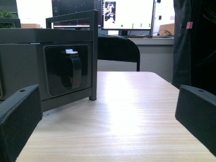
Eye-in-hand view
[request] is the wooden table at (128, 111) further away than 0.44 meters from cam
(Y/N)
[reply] N
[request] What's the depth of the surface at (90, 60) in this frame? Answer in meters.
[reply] approx. 0.249 meters
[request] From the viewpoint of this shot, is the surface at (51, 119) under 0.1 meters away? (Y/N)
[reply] N
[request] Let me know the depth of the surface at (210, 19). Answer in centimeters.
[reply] approx. 122.2 centimeters
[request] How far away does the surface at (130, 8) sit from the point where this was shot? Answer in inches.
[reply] approx. 68.9 inches
